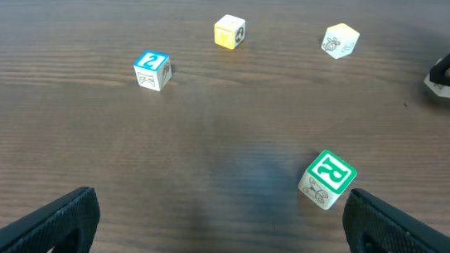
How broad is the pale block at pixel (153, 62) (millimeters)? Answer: 44mm
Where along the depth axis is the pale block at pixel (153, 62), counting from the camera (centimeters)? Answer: 28.9cm
